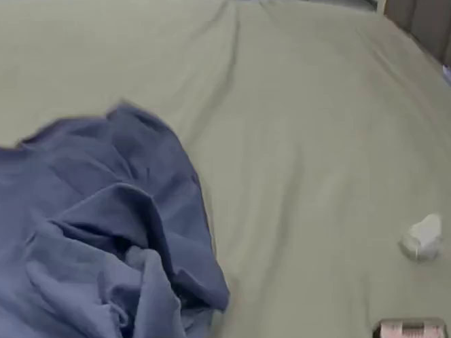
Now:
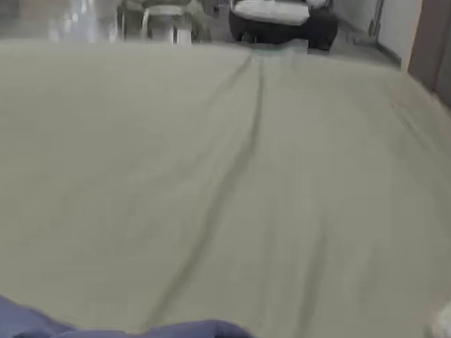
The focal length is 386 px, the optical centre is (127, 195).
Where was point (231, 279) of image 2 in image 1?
[211, 200]
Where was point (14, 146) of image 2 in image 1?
[0, 95]
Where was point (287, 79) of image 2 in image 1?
[263, 21]
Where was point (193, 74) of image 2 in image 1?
[171, 21]
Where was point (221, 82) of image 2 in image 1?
[198, 26]
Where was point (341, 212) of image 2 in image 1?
[316, 139]
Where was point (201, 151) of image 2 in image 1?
[179, 88]
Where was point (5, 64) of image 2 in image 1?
out of view
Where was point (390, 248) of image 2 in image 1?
[364, 171]
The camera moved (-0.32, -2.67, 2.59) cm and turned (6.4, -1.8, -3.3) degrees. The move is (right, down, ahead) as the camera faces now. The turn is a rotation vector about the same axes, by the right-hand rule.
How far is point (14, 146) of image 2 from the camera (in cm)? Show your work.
Match in image 1: (0, 95)
Lens distortion: too large to triangulate
Estimated depth ≈ 53.1 cm
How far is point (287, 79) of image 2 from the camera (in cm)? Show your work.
Match in image 1: (263, 21)
Lens distortion: too large to triangulate
Estimated depth ≈ 76.2 cm
